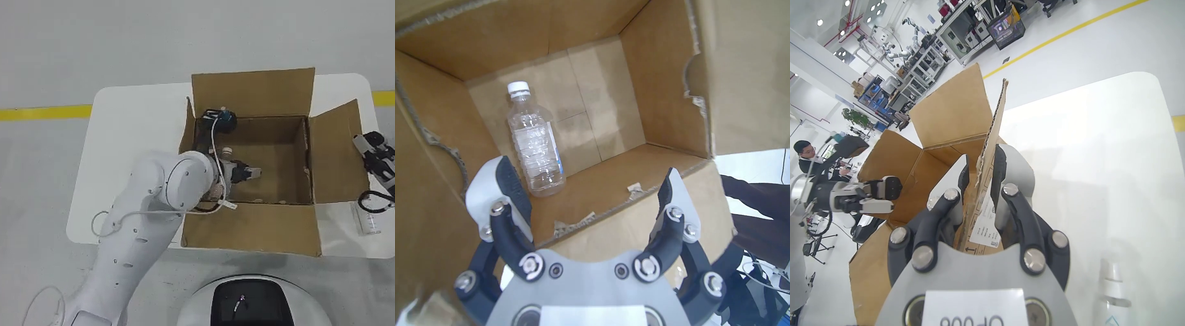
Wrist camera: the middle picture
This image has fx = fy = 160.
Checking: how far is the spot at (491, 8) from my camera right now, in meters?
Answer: around 0.118 m
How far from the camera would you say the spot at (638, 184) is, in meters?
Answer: around 0.211 m
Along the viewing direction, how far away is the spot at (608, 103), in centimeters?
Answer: around 30.7 cm
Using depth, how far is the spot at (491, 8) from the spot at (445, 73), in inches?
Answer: around 4.8 in
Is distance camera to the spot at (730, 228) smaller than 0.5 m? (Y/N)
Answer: Y
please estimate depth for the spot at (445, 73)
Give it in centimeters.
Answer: around 18.1 cm
